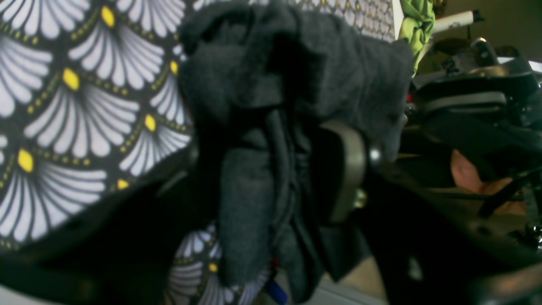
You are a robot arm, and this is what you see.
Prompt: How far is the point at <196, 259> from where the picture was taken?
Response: 94 millimetres.

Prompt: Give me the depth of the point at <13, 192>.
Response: 56 millimetres.

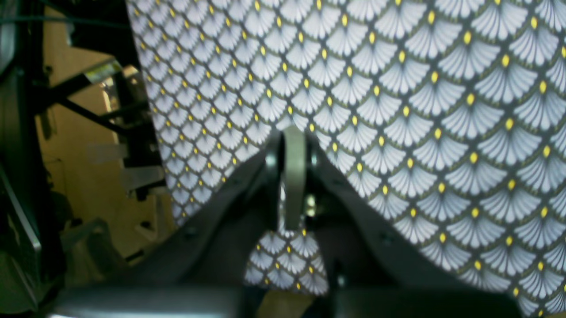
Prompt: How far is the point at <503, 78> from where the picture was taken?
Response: 152 millimetres.

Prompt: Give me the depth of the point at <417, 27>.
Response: 171 millimetres.

